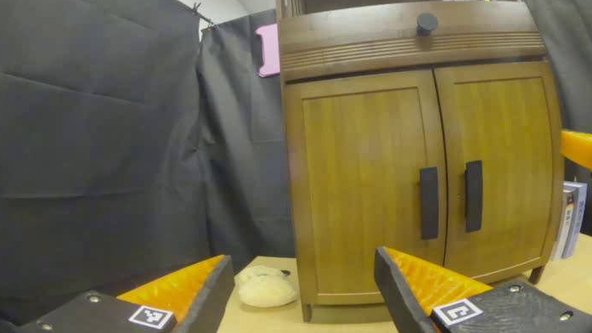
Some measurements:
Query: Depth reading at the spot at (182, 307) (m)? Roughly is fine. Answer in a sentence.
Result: I'd say 0.09 meters.
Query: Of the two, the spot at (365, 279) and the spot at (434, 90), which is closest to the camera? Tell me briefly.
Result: Should be the spot at (434, 90).
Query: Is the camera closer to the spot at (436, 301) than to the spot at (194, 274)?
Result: yes
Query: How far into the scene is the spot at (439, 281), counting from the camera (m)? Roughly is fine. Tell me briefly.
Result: Maybe 0.10 meters.
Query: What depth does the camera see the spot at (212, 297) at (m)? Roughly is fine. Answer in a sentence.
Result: Its depth is about 0.11 meters.
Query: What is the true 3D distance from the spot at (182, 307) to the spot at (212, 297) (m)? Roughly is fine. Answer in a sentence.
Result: It comes to 0.02 meters.
